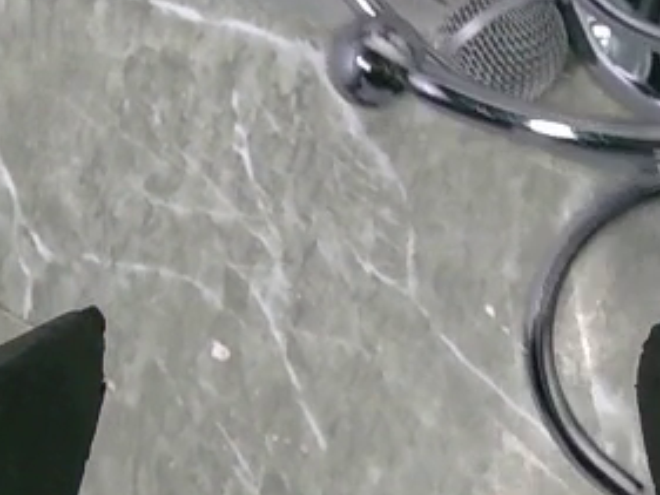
depth at the spot at pixel (x=238, y=181) - 434 mm.
the spot at pixel (x=534, y=191) to the spot at pixel (x=369, y=195) straight line - 74 mm.
depth reading for the spot at pixel (x=266, y=80) - 424 mm.
the spot at pixel (x=534, y=191) distance from viewpoint - 372 mm.
camera depth of the spot at pixel (x=369, y=195) - 405 mm.
the spot at pixel (x=146, y=219) / the spot at pixel (x=372, y=482) distance - 167 mm.
point-to-point distance the spot at pixel (x=266, y=80)–the spot at pixel (x=238, y=181) - 49 mm.
